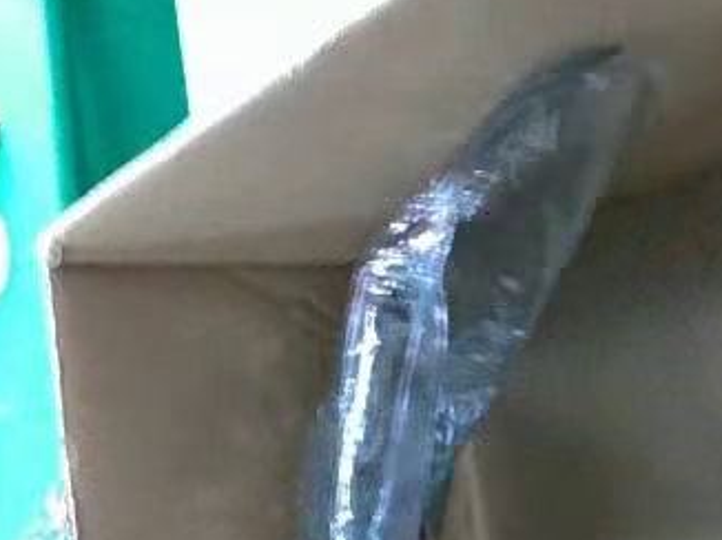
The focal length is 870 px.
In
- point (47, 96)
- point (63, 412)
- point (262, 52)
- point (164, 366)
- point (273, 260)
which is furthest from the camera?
point (47, 96)

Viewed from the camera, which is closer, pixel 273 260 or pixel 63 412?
pixel 63 412

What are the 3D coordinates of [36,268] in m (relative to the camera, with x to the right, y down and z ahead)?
(-0.302, -0.001, 0.792)

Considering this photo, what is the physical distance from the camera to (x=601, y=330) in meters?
0.290

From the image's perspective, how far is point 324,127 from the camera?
0.175 meters

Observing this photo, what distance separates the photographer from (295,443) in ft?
0.941

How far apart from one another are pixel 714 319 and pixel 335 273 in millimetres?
124

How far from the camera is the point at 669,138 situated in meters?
0.217

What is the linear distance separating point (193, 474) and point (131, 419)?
26 mm

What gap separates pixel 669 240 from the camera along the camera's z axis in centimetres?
27.1

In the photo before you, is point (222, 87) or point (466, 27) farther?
point (222, 87)

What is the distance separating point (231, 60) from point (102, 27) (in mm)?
383

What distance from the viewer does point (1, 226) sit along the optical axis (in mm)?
866

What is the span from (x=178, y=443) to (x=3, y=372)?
69.8cm

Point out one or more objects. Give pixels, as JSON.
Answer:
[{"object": "packaging", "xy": [455, 328]}]

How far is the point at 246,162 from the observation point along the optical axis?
0.190 m

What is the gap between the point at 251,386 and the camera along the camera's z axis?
280 mm

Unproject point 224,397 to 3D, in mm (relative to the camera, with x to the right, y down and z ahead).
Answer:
(-43, 40, 273)
